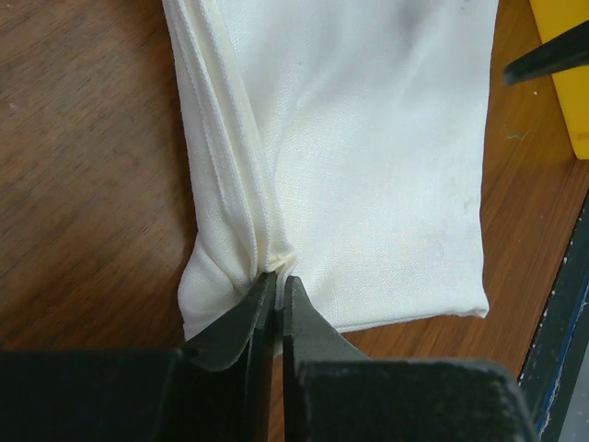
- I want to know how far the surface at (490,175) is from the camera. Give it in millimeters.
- 273 mm
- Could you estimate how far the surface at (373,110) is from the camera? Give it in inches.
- 7.4 in
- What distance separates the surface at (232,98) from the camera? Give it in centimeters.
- 13.2 cm
